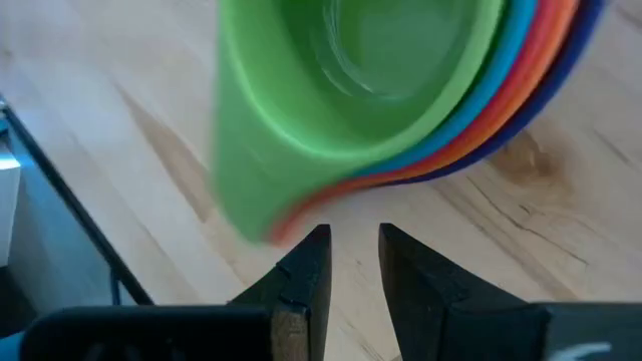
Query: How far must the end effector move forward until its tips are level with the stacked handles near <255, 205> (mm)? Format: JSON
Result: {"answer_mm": 69}
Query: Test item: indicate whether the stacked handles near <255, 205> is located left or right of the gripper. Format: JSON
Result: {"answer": "left"}
